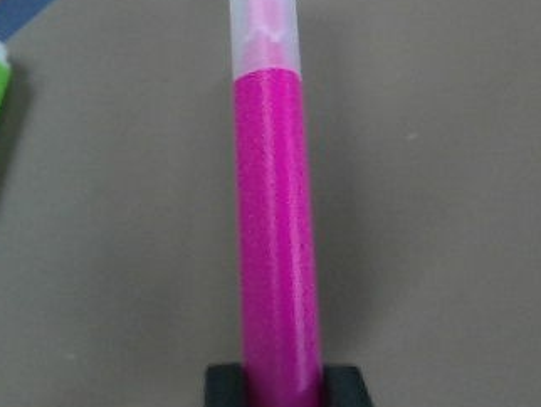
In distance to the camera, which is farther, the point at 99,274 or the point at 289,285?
the point at 99,274

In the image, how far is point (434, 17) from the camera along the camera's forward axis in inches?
8.16

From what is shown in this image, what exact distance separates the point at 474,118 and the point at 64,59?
106 millimetres

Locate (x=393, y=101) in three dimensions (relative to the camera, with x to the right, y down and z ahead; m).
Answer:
(0.032, -0.026, 0.201)

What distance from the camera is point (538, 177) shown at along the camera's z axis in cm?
20.0

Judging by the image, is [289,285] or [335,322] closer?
[289,285]

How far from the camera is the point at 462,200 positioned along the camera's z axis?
0.645ft

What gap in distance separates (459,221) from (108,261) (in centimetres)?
8.6

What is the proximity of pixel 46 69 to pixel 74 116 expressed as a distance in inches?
0.59

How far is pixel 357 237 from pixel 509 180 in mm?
42

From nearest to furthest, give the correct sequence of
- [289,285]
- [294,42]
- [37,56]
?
[289,285]
[294,42]
[37,56]

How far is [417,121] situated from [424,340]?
0.177 feet

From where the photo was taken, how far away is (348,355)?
186mm

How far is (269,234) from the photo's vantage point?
158mm

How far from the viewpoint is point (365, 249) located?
19.2 cm

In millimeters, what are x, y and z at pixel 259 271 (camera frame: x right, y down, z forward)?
(-2, 13, 156)

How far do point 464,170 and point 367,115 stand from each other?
0.091 feet

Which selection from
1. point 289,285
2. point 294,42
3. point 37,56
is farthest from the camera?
point 37,56

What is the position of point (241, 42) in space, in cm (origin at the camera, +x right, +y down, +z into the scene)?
(-0.7, -3.6, 17.4)

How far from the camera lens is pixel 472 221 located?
0.643 ft

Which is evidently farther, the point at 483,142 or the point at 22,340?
the point at 483,142

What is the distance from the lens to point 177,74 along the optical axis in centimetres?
19.7

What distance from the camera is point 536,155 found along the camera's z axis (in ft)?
0.66
